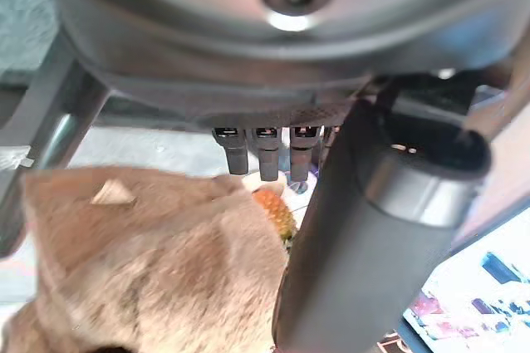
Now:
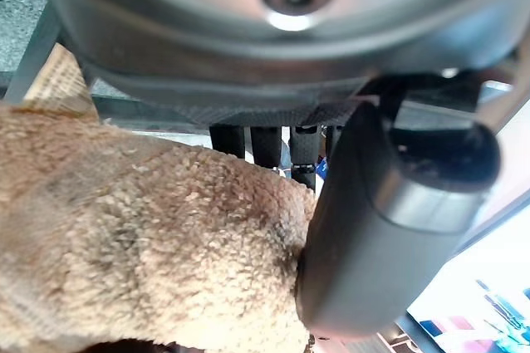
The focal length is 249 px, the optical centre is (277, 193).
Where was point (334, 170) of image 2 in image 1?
on the gripper
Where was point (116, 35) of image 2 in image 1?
on the gripper
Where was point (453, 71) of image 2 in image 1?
on the gripper
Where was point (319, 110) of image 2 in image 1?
on the gripper
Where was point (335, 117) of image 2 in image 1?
on the gripper
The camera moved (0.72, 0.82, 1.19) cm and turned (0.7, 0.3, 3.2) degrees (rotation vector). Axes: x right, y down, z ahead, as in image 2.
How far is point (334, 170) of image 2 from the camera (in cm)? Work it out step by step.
Same point in image 1: it moves with the camera, so can't triangulate
Estimated depth: about 6.3 cm
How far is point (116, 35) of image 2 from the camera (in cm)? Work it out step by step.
Same point in image 1: it moves with the camera, so can't triangulate
Estimated depth: about 4.8 cm
